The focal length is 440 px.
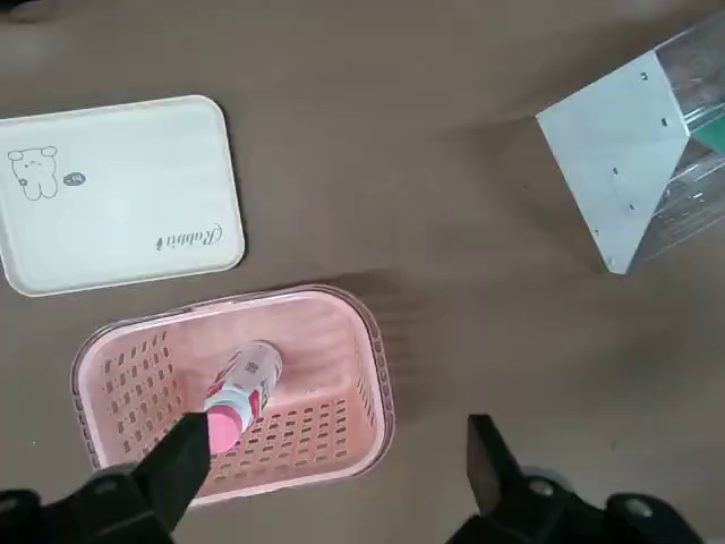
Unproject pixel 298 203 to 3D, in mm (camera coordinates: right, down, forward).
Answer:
(-86, -98, 574)

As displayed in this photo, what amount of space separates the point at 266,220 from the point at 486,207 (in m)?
0.291

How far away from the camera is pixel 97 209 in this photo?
55.8cm

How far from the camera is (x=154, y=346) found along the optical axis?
0.537 m

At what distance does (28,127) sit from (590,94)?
0.662 meters

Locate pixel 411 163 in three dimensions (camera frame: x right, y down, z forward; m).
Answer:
(0.062, -0.150, 0.575)

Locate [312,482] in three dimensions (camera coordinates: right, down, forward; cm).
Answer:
(-5.3, 20.6, 44.2)

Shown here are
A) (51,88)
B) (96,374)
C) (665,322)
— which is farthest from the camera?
(665,322)

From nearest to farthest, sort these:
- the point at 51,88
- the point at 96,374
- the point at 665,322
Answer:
1. the point at 96,374
2. the point at 51,88
3. the point at 665,322

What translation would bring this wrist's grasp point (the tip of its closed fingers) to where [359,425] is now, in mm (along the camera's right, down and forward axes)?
(3, 115, 338)

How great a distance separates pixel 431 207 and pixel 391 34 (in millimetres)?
225

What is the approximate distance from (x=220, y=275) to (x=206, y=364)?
0.398 feet

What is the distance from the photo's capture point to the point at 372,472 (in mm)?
622

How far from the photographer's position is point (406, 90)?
564mm

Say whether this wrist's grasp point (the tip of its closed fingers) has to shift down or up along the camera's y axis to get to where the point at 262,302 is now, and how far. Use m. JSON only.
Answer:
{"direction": "up", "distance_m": 0.028}

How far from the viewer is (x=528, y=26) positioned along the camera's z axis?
56.1cm

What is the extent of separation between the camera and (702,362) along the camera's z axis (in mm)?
626

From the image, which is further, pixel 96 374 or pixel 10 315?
pixel 10 315

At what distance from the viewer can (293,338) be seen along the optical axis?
1.935 ft

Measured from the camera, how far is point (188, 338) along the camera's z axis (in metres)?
0.583

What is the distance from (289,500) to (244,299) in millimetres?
357

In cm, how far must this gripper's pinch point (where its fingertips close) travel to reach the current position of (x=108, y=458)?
38.4

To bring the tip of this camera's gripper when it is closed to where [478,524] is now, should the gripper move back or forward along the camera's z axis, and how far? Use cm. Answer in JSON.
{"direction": "back", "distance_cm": 7.8}

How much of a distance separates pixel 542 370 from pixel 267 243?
16.43 inches

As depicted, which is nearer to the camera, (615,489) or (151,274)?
(151,274)

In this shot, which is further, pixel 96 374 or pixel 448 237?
pixel 448 237

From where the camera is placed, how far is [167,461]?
4.37 inches
